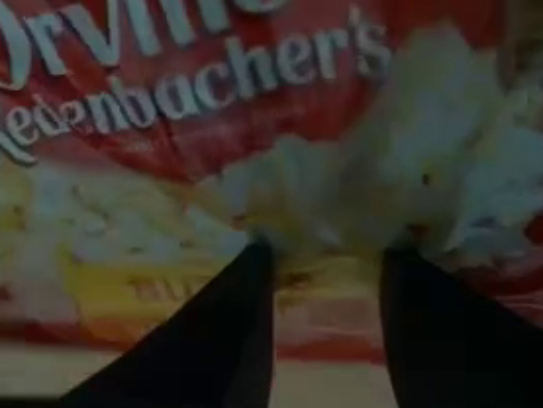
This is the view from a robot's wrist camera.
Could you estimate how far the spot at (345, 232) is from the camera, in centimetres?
Roughly 10.1 centimetres from the viewpoint.
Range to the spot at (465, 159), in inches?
It's 3.5 inches away.
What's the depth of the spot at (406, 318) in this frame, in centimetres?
Around 9.0 centimetres.
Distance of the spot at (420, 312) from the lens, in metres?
About 0.085 metres.
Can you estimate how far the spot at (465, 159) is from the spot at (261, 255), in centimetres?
Close to 3.4 centimetres.
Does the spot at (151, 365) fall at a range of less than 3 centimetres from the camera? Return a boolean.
false
